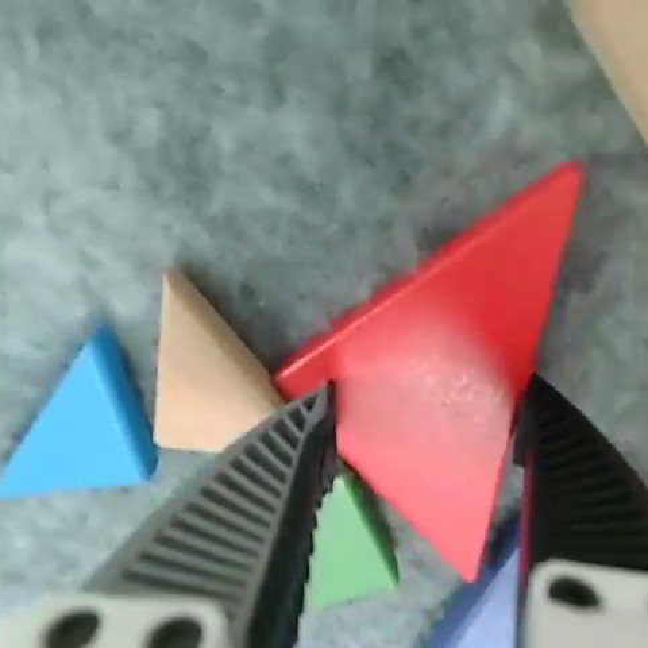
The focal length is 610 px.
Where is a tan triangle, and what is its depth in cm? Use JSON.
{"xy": [197, 366], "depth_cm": 11.4}
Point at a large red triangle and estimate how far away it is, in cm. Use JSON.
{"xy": [439, 366], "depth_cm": 11.7}
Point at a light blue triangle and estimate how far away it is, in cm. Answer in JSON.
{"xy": [81, 425], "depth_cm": 11.8}
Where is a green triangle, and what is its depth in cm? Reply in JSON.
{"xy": [354, 552], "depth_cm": 13.1}
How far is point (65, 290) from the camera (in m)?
0.11
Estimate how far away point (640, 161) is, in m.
0.10
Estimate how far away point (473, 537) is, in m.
0.14
